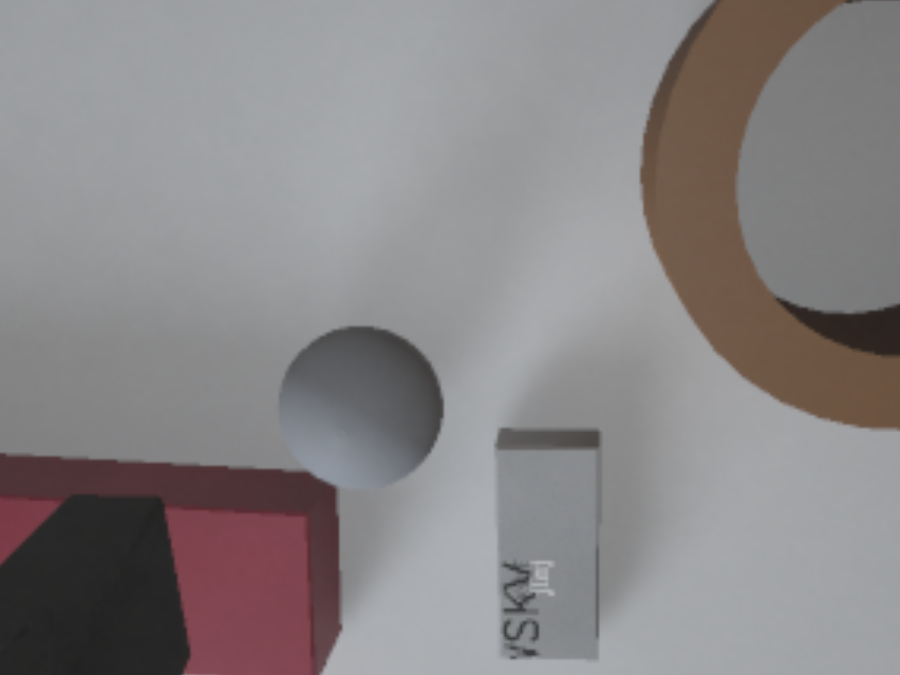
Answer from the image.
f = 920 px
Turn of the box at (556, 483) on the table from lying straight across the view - 88 deg
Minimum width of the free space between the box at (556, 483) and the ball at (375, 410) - 15 mm
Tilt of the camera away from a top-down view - 15 deg
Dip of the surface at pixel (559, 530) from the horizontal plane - 0 deg
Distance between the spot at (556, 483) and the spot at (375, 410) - 56 mm
